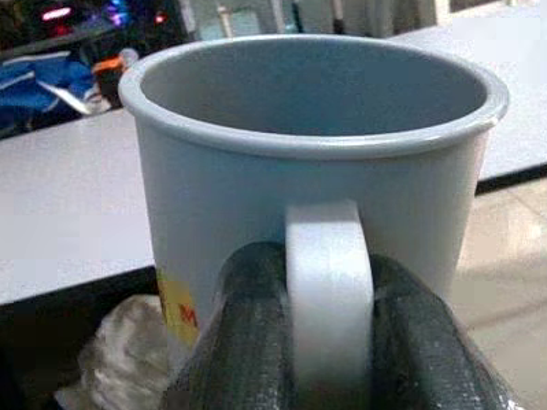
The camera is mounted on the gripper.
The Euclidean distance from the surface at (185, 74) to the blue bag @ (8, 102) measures 107.9 cm.
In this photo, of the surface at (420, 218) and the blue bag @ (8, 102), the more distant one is the blue bag @ (8, 102).
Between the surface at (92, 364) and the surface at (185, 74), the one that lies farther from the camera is the surface at (92, 364).
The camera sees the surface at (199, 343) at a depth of 6.8 cm.
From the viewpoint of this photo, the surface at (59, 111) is 111.7 cm away.
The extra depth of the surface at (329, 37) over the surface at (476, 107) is 2.9 cm.
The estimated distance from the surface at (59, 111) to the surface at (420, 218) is 112.9 cm.
